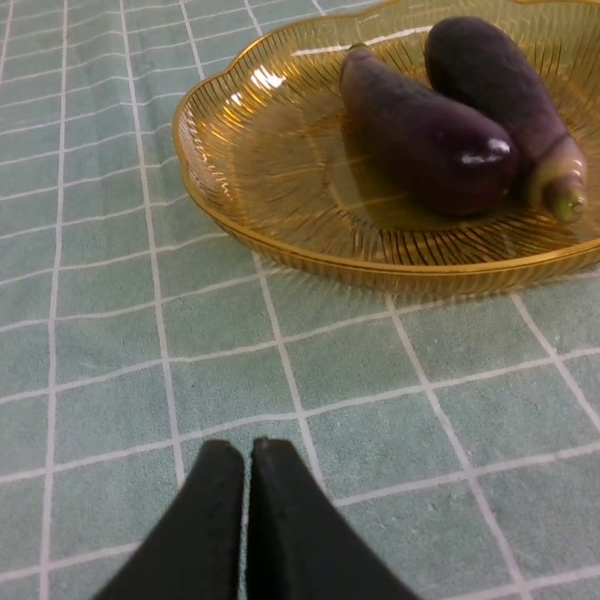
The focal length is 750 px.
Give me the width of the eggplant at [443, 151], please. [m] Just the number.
0.043
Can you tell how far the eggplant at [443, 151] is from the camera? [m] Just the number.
0.320
